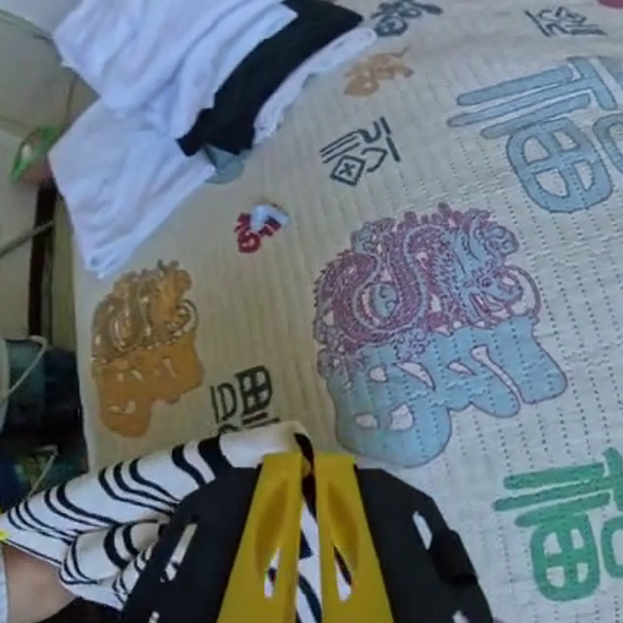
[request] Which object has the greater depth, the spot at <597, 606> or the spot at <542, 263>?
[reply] spot at <542, 263>
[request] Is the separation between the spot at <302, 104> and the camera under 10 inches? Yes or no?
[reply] no
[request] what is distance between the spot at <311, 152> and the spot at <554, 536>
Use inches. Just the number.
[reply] 13.7
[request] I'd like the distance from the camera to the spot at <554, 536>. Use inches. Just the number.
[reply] 7.4
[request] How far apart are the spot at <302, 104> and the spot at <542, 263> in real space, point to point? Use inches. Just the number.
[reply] 10.4
